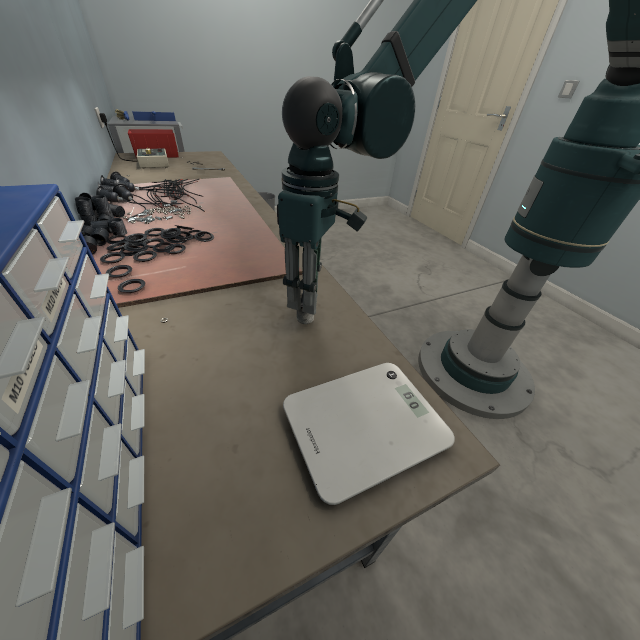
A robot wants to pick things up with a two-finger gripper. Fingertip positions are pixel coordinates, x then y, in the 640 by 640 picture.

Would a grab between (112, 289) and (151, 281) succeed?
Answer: Yes

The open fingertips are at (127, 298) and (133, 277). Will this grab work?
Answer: Yes

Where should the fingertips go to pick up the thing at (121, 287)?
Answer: [[113, 292], [150, 282]]

